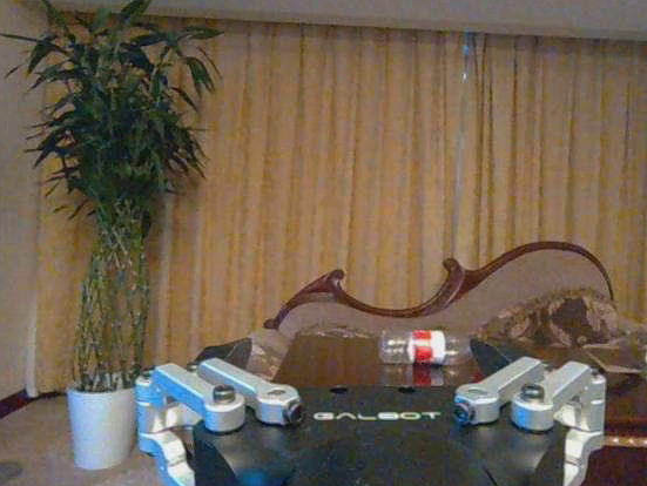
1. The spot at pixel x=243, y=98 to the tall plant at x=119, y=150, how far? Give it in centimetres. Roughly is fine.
97
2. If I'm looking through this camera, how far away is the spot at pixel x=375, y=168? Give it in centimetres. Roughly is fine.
275
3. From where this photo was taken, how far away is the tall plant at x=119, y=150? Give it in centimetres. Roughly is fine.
203
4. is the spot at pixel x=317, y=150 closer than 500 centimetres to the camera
Yes
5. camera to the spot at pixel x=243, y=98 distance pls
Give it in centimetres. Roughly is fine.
277
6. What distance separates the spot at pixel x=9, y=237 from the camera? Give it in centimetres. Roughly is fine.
258
